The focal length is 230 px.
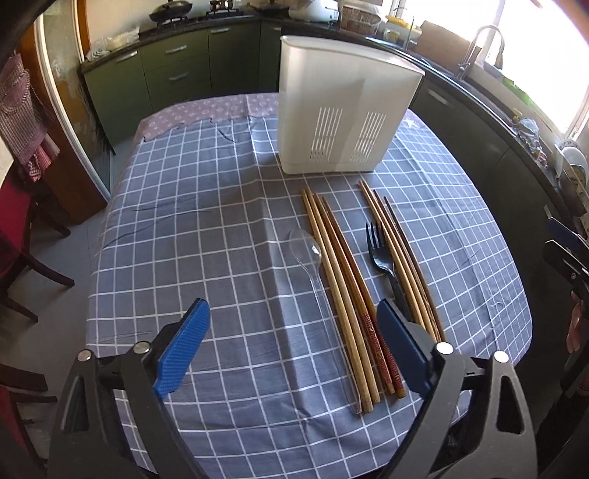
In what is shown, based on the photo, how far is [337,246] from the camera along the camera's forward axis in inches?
8.69

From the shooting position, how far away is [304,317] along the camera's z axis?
0.187 meters

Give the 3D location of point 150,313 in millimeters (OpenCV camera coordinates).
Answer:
(-131, 66, 171)

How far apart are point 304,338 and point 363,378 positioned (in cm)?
6.4

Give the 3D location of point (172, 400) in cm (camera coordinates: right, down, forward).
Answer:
(-10.1, 13.4, 13.6)

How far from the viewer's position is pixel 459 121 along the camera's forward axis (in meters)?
0.555

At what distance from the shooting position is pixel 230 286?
194 mm

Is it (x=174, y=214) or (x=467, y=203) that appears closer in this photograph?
(x=174, y=214)

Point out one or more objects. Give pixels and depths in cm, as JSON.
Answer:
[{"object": "white caddy", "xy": [346, 111], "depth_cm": 19.3}, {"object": "tablecloth", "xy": [206, 228], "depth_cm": 22.0}]

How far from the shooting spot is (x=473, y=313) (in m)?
0.199

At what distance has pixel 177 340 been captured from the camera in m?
0.072

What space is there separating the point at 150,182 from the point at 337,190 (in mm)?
240

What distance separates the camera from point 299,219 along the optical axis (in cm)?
23.7

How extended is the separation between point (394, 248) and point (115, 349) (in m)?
0.302

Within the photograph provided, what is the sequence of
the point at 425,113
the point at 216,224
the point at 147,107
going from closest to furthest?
the point at 216,224 < the point at 425,113 < the point at 147,107

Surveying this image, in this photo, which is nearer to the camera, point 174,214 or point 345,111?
point 345,111

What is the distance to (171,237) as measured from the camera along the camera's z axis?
0.211 m

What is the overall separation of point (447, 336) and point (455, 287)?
0.061 m
